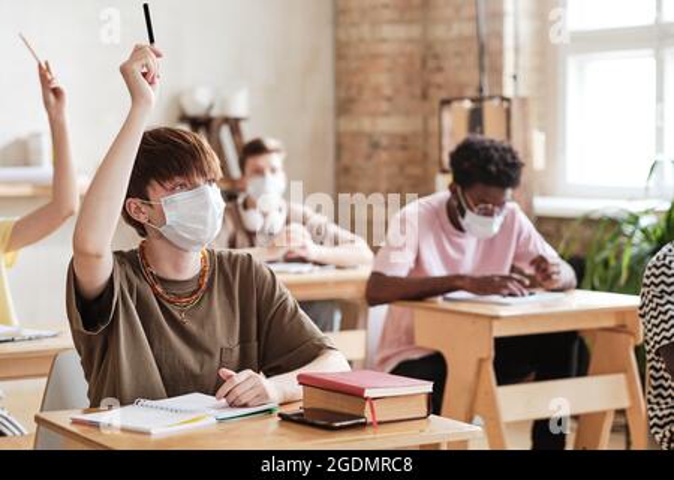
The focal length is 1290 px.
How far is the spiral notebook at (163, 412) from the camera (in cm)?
218.2
